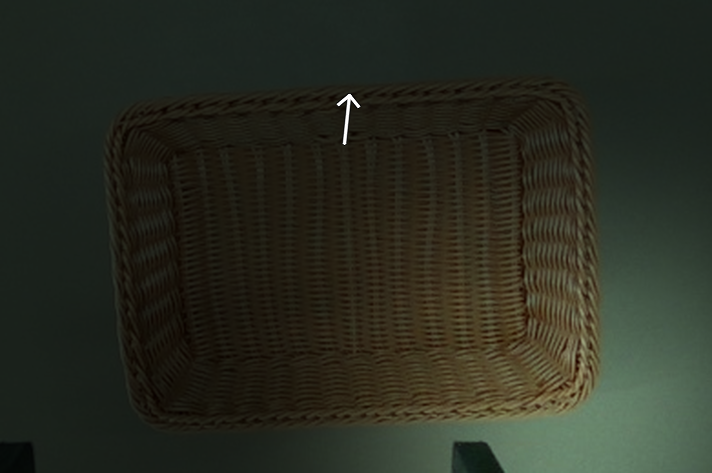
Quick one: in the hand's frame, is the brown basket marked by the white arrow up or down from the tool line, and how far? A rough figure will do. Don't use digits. up: ten centimetres
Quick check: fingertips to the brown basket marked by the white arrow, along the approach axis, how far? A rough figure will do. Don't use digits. thirty-three centimetres
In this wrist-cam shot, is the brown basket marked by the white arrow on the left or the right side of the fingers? right
